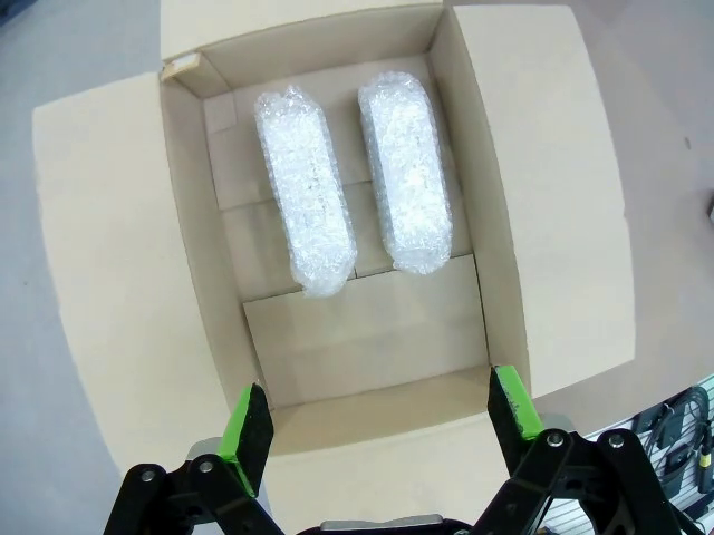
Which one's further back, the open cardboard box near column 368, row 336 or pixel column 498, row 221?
The open cardboard box near column 368, row 336 is farther.

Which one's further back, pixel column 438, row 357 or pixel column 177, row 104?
Pixel column 438, row 357 is farther.

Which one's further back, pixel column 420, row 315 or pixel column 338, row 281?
Pixel column 420, row 315 is farther.

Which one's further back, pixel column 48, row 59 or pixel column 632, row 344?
Pixel column 48, row 59 is farther.

